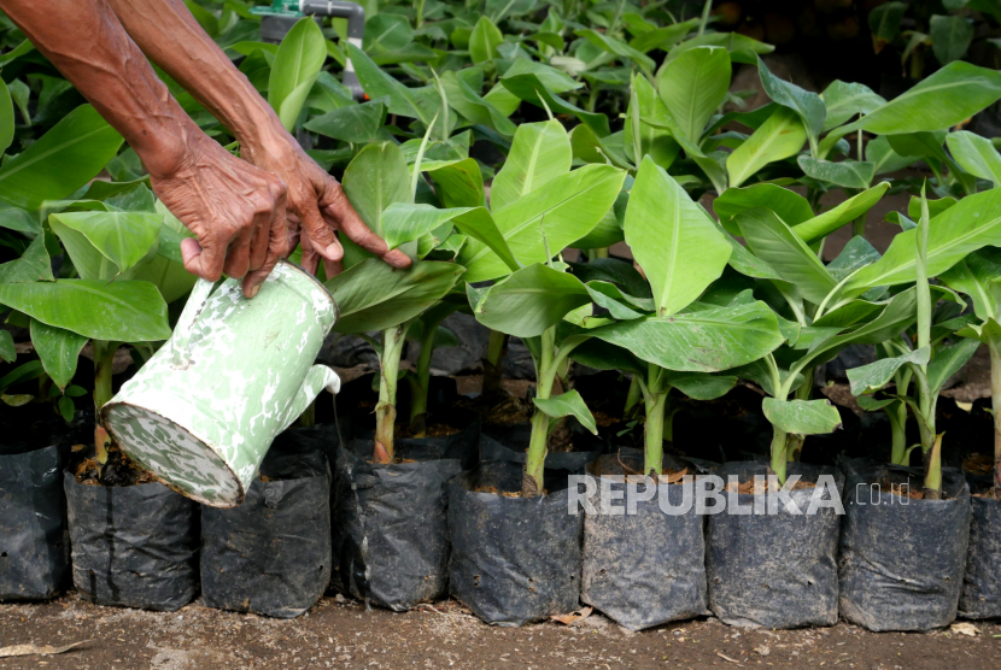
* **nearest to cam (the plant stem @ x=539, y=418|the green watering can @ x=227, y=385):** the green watering can
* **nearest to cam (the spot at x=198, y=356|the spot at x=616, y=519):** the spot at x=198, y=356
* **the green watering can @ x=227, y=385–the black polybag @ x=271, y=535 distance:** 1 foot
